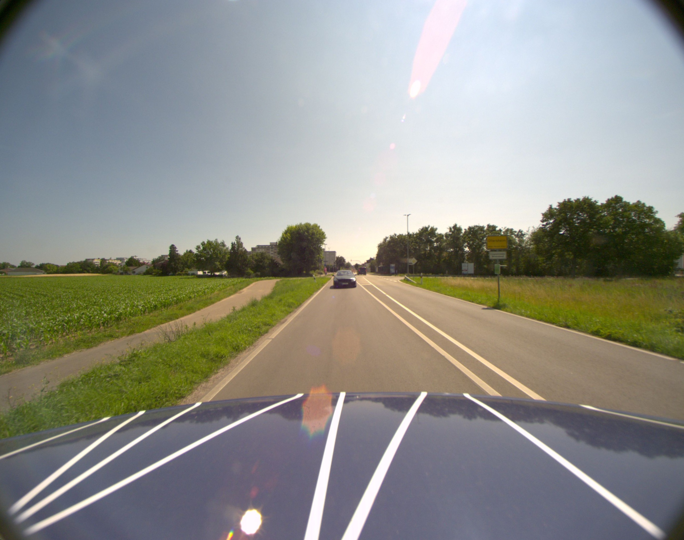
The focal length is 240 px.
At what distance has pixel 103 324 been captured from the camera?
9.09 m

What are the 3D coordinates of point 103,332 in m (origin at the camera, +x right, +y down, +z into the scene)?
(-8.94, 2.24, 8.95)

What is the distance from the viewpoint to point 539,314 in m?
7.75

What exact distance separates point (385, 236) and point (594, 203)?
150ft

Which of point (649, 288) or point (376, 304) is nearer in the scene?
point (376, 304)

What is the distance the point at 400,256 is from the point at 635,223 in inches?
1550

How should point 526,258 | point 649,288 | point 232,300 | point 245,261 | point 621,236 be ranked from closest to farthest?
1. point 232,300
2. point 649,288
3. point 621,236
4. point 526,258
5. point 245,261

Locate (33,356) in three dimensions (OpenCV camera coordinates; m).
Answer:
(-8.42, 2.27, 6.52)

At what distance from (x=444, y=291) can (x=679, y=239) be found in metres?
50.7

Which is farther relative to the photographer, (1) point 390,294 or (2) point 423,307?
(1) point 390,294

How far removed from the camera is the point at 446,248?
56.5m

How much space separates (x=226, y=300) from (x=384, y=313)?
1386 centimetres

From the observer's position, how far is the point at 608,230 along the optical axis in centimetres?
4416

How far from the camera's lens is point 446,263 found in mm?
56816

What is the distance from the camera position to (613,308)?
44.8 feet

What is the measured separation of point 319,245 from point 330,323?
190ft

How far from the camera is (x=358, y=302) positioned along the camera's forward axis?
11.7 m

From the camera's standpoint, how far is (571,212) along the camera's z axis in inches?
1560

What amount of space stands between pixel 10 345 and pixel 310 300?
10.6 meters

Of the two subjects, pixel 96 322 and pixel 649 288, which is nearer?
pixel 96 322

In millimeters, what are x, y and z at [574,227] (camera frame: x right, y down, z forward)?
(37881, -7307, 39359)

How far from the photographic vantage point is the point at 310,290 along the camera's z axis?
15756 millimetres

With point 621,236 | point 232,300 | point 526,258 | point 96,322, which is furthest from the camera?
point 526,258
